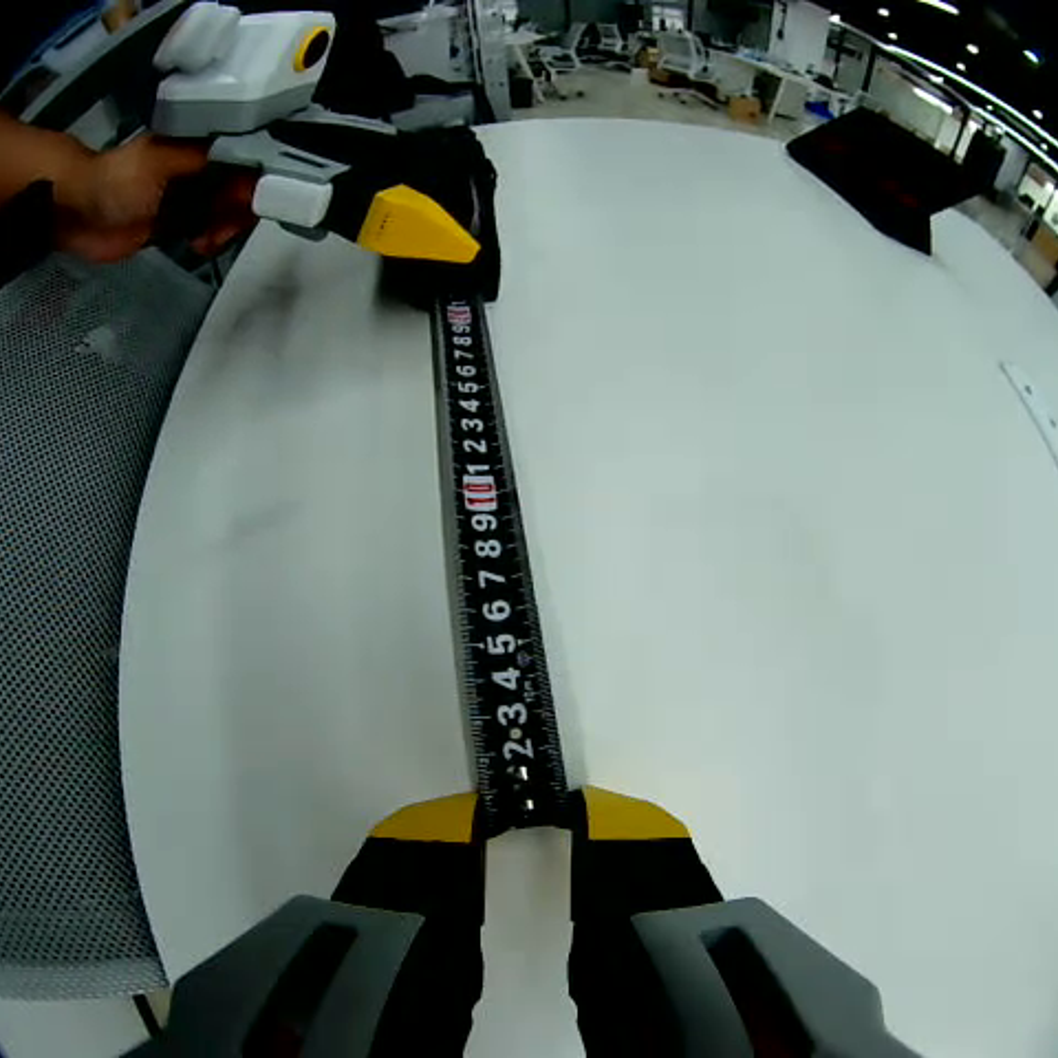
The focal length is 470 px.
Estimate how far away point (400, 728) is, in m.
0.14
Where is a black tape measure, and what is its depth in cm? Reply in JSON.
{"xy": [503, 666], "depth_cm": 11.8}
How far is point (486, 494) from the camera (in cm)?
13.9
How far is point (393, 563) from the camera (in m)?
0.16
